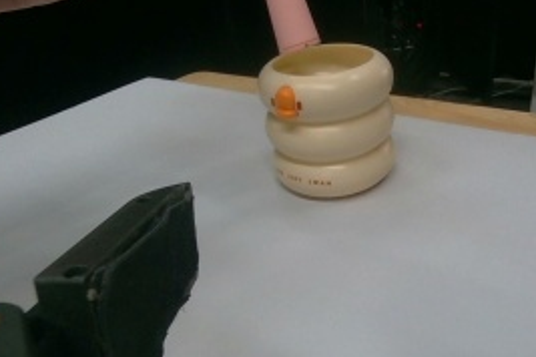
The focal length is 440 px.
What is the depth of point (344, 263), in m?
0.279
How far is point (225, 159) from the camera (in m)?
0.421
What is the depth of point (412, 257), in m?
0.277
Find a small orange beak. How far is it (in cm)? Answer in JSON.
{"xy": [286, 105], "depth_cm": 29.7}
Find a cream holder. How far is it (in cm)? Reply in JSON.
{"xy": [324, 85], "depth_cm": 29.3}
